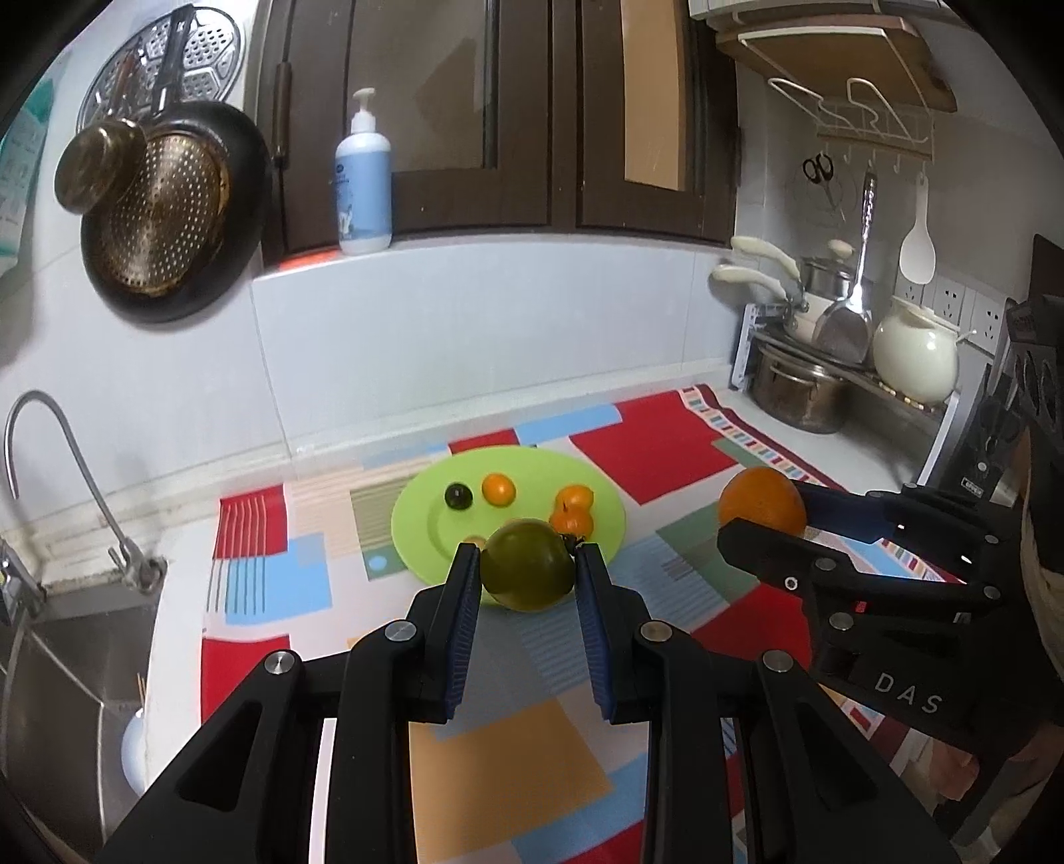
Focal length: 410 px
Ignore everything else; how wide is the yellow-green fruit, in inches? A rough figure will do. Reply in plain English.
That'd be about 1 inch.
Please tell me the depth of the yellow-green fruit as seen from the camera. I need it in inches. A rough figure will do. Reply in plain English.
Roughly 4 inches.
Any idea how far the yellow-green fruit at x=526, y=565 is from the round lime-green plate at x=426, y=529, in inches? A rough figure will do. Reply in plain English.
Around 11 inches.
